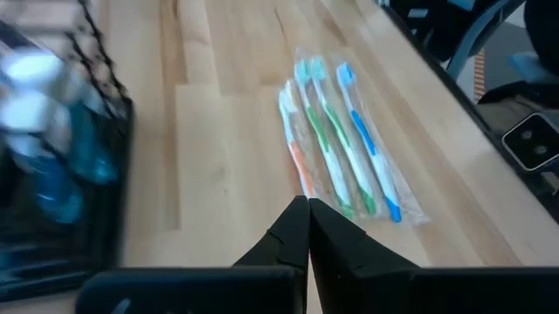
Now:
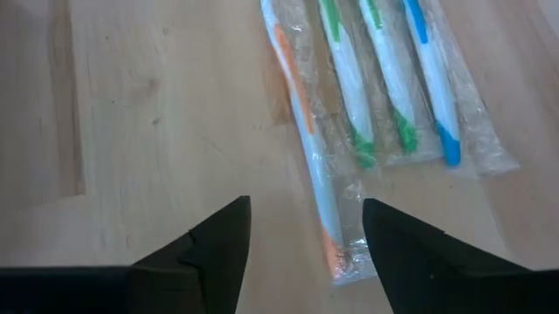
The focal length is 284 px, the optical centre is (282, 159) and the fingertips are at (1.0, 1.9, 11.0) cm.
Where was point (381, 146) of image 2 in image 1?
[355, 209]
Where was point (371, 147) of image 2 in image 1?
[350, 208]
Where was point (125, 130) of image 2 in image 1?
[206, 193]
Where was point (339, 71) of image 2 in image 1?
[329, 167]
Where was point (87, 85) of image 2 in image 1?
[184, 166]
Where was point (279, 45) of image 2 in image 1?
[294, 152]
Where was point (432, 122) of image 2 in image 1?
[383, 197]
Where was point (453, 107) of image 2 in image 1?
[394, 189]
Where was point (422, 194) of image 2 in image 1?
[381, 236]
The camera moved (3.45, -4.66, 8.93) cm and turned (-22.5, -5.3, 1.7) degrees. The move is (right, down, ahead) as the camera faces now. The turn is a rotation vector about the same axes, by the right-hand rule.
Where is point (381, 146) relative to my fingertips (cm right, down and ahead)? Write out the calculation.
In image 1: (355, 209)
Lens distortion: small
Corrected for the turn = (355, 209) rotated by (22.5, 5.3, -1.7) degrees = (385, 93)
Parallax in y = 93 - 146 = -53 px
Pixels from centre = 93 - 159 = -66 px
Depth = (focal length * move down - pixels from centre * move ahead) / parallax = (284 * (-4.66) - (-66) * 8.93) / (-53) = (-1323.44 - (-589.38)) / (-53) = -734.06 / (-53) = 13.9 cm
Right of the camera = (x - centre x) * depth / focal length = (381 - 282) * 13.9 / 284 = 4.8 cm
Down from the camera = (y - centre y) * depth / focal length = (146 - 159) * 13.9 / 284 = -0.6 cm
Offset = (right, down, depth) - fingertips = (4.8, -0.6, 13.9) - (1.0, 1.9, 11.0) = (3.8, -2.5, 2.9) cm
Between the fingers? no
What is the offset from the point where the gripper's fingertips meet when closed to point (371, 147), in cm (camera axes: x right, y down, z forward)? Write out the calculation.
In image 1: (350, 208)
Lens distortion: small
Corrected for the turn = (350, 208) rotated by (22.5, 5.3, -1.7) degrees = (380, 92)
Parallax in y = 92 - 147 = -55 px
Pixels from centre = 92 - 159 = -67 px
Depth = (focal length * move down - pixels from centre * move ahead) / parallax = (284 * (-4.66) - (-67) * 8.93) / (-55) = (-1323.44 - (-598.31)) / (-55) = -725.13 / (-55) = 13.2 cm
Right of the camera = (x - centre x) * depth / focal length = (371 - 282) * 13.2 / 284 = 4.1 cm
Down from the camera = (y - centre y) * depth / focal length = (147 - 159) * 13.2 / 284 = -0.6 cm
Offset = (right, down, depth) - fingertips = (4.1, -0.6, 13.2) - (1.0, 1.9, 11.0) = (3.1, -2.5, 2.2) cm
Between the fingers? no
